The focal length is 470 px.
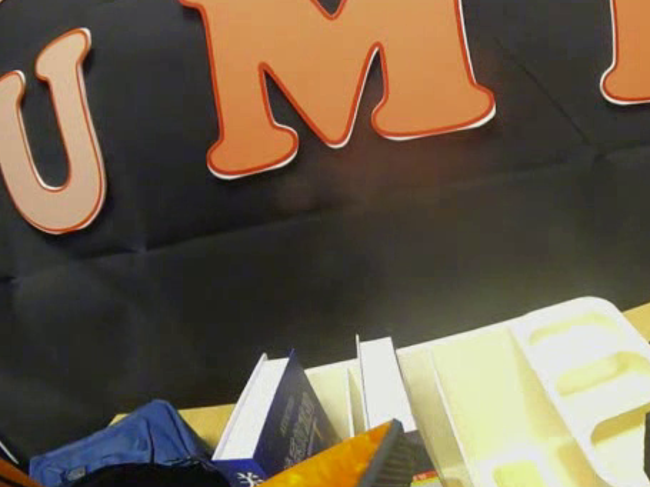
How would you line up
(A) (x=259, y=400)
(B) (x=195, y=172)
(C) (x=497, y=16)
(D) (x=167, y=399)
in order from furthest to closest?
1. (D) (x=167, y=399)
2. (B) (x=195, y=172)
3. (C) (x=497, y=16)
4. (A) (x=259, y=400)

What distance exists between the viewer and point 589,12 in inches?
17.21

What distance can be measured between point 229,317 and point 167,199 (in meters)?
0.207

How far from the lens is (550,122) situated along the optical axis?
50.1 cm

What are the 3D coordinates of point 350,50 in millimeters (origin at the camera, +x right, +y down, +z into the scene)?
(14, -246, 483)

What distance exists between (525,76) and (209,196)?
431 mm

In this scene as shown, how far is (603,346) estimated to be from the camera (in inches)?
13.01

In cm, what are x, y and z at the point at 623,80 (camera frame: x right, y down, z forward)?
(37.1, -25.0, 46.6)

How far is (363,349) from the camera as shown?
0.350 m

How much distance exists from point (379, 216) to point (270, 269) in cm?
16.9

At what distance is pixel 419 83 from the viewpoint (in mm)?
492

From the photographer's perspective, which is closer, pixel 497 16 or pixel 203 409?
pixel 497 16

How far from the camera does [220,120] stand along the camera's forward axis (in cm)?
53.3

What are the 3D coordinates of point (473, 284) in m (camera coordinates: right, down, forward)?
(0.200, 0.065, 0.596)

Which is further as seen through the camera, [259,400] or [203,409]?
[203,409]

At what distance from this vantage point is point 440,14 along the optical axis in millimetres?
457

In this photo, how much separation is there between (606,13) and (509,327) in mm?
467

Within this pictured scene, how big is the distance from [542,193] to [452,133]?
153mm

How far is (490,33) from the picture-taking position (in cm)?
46.4

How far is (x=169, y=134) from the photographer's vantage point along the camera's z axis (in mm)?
553

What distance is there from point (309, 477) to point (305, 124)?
0.471 metres

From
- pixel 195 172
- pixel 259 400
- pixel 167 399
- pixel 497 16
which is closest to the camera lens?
pixel 259 400
